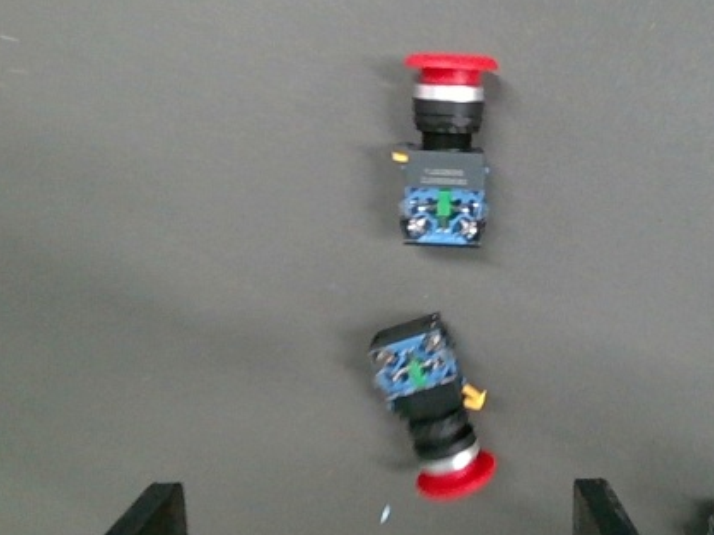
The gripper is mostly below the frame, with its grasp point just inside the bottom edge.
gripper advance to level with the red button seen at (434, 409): 132 mm
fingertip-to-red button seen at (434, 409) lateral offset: 15 mm to the right
